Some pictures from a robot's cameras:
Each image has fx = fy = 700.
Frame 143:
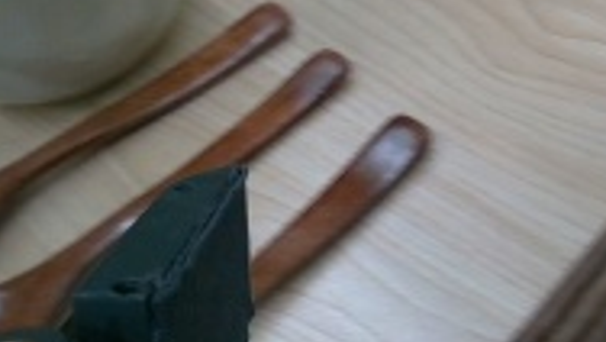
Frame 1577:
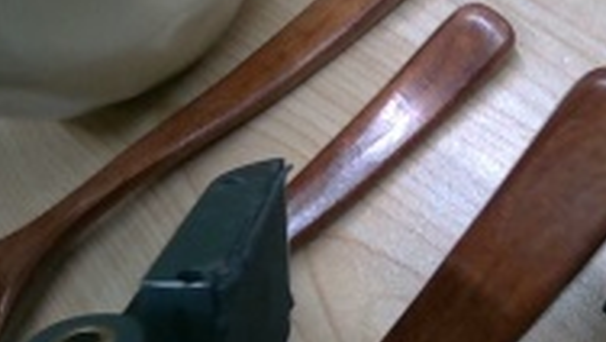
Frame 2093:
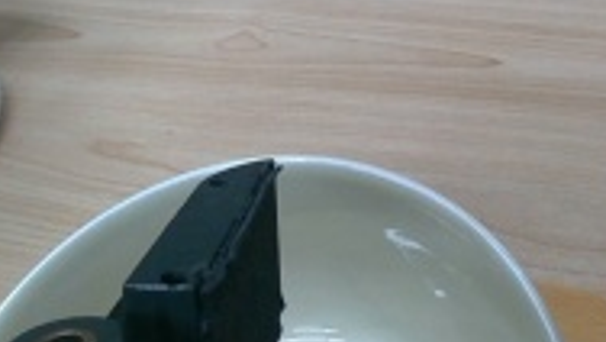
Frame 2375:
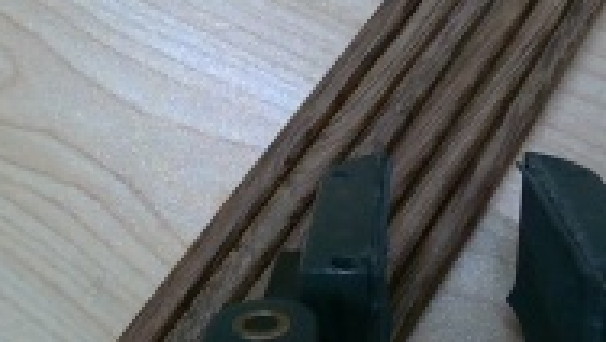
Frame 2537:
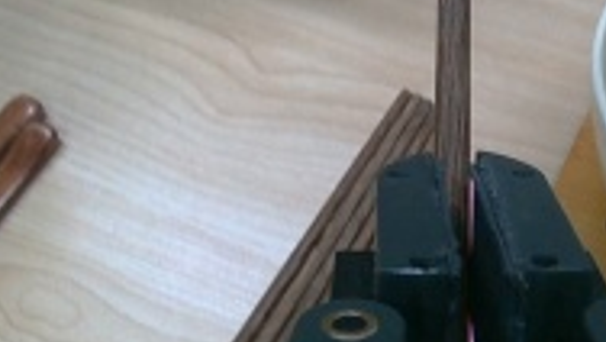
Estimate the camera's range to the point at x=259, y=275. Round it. Maybe 24cm.
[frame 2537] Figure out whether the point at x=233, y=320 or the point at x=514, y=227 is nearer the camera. That's the point at x=514, y=227.
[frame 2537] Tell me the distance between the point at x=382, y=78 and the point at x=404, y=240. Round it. Just about 20cm.
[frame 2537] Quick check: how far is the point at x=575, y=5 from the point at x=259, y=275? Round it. Around 17cm.
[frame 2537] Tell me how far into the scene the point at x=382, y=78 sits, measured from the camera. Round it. Approximately 28cm.
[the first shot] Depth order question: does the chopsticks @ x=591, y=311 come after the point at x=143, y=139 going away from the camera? no
